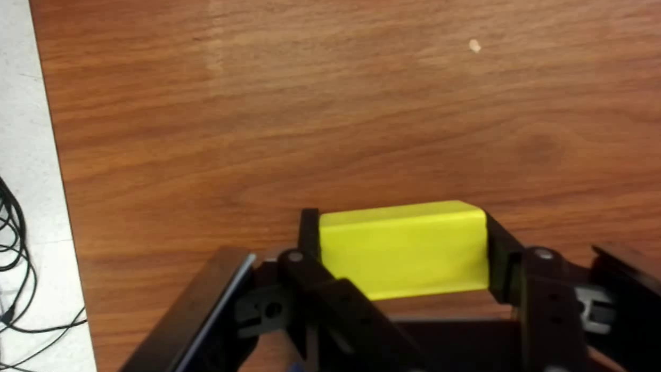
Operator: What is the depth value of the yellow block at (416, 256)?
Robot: 14.7 centimetres.
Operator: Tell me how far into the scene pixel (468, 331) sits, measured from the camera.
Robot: 9.1 centimetres.
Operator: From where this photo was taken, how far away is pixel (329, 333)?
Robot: 8.8 centimetres.
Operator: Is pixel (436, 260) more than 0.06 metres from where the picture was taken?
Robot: Yep.
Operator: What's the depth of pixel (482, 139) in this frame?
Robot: 17.9 centimetres.
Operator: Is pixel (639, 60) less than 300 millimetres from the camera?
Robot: Yep.
